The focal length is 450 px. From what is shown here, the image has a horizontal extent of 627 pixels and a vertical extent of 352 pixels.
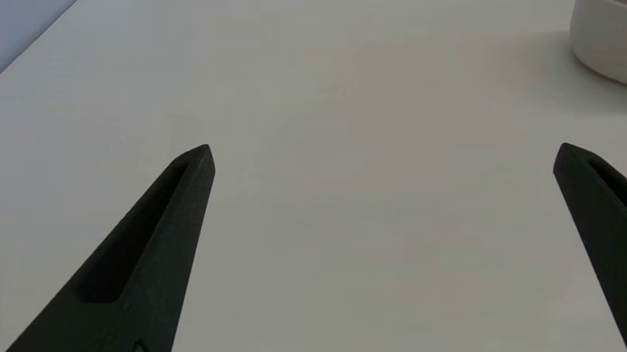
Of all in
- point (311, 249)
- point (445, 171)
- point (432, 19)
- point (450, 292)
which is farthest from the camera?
point (432, 19)

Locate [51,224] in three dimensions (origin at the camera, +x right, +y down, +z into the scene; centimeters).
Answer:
(-14.2, 2.6, 25.9)

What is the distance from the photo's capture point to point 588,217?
3.84 inches

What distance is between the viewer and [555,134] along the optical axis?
26.0 cm

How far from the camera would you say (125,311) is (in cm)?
7.3

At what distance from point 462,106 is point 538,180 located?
0.08m

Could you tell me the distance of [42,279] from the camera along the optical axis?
0.23 m

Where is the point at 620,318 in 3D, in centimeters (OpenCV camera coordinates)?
(6.3, 2.9, 8.6)

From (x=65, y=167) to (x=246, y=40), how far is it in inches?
7.00

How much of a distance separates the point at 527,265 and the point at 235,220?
5.76 inches

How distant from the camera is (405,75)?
32.6cm

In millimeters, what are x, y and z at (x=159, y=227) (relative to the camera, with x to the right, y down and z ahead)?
(-30, 10, 91)

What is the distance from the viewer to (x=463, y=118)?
28.1 centimetres

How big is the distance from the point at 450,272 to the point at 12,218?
23.9 centimetres

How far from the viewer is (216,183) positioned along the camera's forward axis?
26.7cm

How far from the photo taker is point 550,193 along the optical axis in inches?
8.93

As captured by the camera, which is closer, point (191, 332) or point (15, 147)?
point (191, 332)

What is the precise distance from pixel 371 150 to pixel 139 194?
136 mm

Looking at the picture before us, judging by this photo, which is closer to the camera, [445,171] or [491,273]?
[491,273]

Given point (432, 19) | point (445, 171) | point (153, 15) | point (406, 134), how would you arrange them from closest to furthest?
point (445, 171)
point (406, 134)
point (432, 19)
point (153, 15)

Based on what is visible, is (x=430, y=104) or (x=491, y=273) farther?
(x=430, y=104)

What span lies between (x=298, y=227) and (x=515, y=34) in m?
0.25

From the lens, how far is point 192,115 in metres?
0.32
